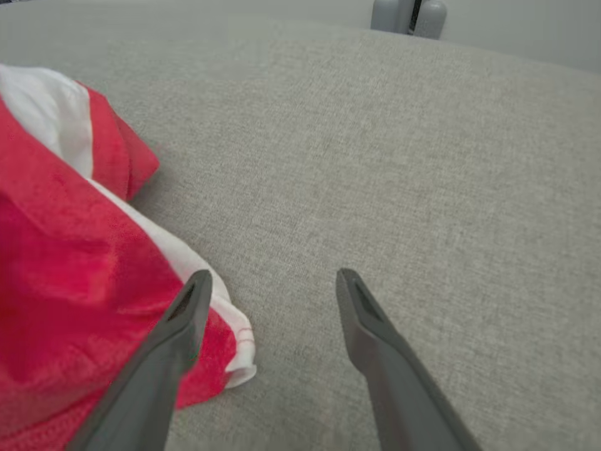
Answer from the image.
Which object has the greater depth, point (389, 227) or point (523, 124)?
Point (523, 124).

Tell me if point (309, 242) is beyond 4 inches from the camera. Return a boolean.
True

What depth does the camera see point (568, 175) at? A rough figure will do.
7 inches.

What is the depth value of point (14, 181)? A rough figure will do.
3 inches.

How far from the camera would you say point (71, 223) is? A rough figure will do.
3 inches.

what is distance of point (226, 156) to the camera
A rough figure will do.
7 inches.

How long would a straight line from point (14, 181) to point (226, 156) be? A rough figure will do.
4 inches.

